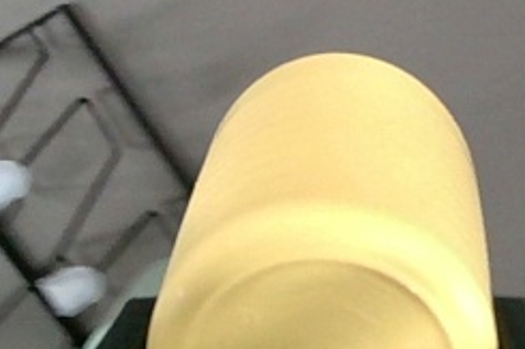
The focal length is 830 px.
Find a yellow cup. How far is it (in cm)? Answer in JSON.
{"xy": [324, 341], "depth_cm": 12.5}
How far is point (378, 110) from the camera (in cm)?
17.1
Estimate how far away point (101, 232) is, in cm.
55.1
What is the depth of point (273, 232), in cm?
12.4
